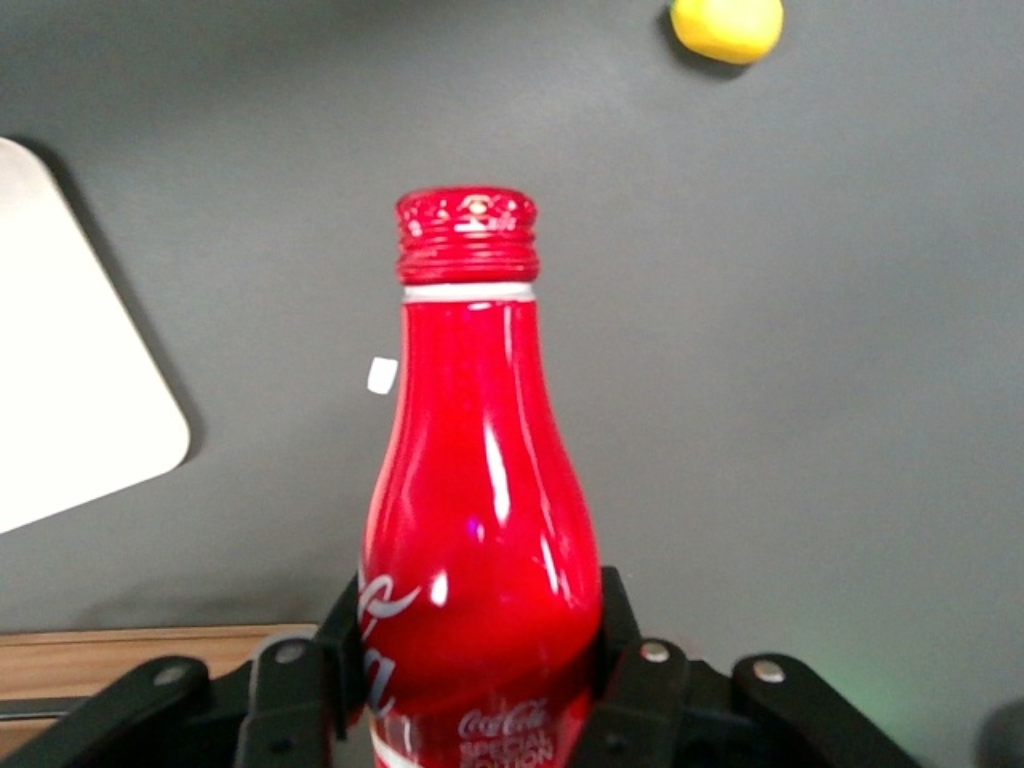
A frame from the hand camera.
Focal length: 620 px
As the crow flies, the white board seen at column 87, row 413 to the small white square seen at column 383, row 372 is 23.2 cm.
